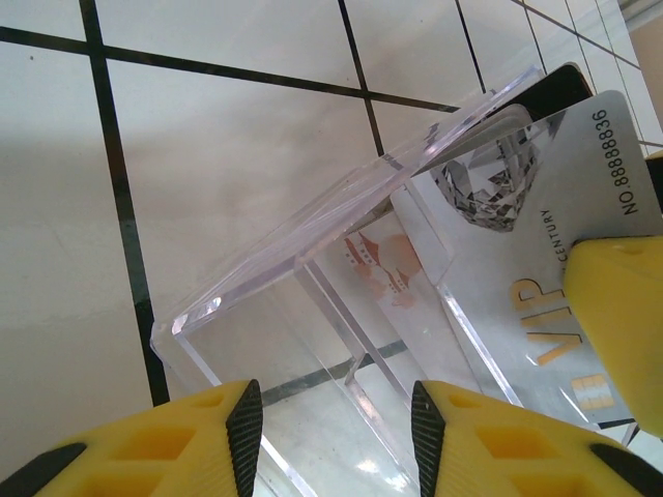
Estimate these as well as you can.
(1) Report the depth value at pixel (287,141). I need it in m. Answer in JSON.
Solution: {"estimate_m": 0.140}
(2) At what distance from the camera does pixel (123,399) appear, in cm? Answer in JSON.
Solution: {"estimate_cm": 9.3}
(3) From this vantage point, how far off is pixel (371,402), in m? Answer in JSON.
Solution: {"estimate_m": 0.135}
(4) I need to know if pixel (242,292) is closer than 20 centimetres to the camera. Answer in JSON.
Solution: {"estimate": true}
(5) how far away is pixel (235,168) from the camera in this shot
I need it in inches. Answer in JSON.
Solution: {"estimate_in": 4.9}
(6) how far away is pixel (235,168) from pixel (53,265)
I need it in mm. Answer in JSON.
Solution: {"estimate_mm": 56}
